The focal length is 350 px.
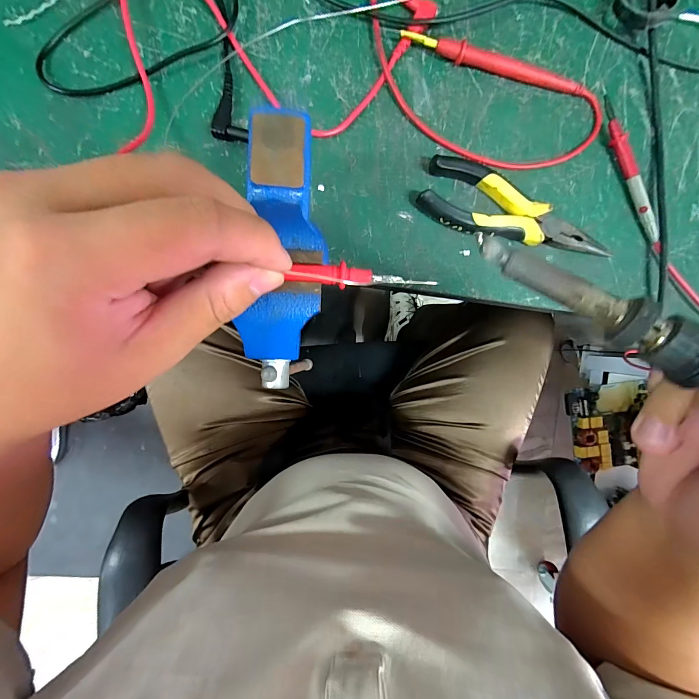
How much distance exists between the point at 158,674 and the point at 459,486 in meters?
0.388

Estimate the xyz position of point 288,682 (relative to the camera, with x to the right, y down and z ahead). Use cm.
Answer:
(-3.1, 16.8, 17.5)

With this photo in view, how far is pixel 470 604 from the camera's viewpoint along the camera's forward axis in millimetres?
224

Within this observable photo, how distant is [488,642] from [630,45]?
448mm

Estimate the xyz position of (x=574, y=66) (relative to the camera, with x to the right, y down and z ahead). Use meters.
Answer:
(0.180, -0.227, 0.277)

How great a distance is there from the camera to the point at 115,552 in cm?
36.2

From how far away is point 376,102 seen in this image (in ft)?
0.864

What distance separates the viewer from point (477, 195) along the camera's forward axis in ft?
0.891

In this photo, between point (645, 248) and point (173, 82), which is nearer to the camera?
point (173, 82)

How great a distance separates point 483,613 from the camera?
0.720ft

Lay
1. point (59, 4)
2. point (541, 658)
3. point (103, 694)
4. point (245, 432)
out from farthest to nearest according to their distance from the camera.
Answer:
point (245, 432), point (59, 4), point (541, 658), point (103, 694)

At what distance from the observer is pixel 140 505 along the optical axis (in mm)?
385

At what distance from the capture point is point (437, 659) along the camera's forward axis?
19.0 centimetres

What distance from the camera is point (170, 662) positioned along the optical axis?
18.6 cm

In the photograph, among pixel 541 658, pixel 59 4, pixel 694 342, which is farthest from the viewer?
pixel 59 4

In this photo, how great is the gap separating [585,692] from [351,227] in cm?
31.3

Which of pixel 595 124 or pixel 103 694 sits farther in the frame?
pixel 595 124

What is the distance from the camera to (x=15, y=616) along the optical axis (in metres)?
0.239

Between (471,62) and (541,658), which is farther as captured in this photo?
(471,62)

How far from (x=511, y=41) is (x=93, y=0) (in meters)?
0.310

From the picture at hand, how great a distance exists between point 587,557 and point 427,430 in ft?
0.872

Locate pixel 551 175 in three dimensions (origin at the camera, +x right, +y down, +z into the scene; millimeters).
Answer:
(161, -139, 277)

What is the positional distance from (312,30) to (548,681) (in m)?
0.444
